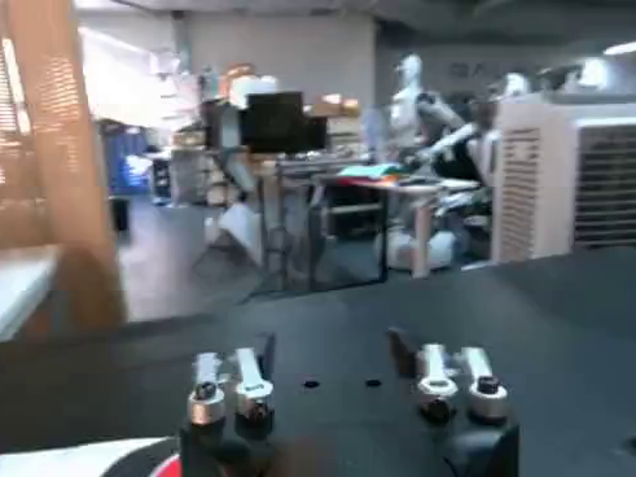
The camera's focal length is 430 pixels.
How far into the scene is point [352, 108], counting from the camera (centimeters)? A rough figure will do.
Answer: Approximately 739 centimeters.
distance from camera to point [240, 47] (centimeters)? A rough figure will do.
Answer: Approximately 684 centimeters.
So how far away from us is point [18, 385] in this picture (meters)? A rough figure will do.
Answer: Approximately 0.47 meters.
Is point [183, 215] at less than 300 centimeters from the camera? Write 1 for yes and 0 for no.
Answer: 0
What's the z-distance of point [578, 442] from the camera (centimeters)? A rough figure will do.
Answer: Approximately 36 centimeters.
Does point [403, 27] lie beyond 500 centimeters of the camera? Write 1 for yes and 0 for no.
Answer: 1
